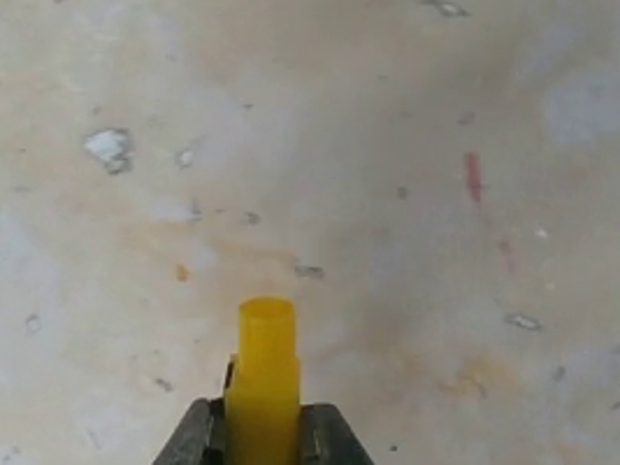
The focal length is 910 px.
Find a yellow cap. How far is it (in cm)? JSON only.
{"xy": [261, 401], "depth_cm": 14.0}
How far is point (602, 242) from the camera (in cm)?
17.0
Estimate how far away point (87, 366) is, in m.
0.183
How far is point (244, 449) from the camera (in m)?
0.142
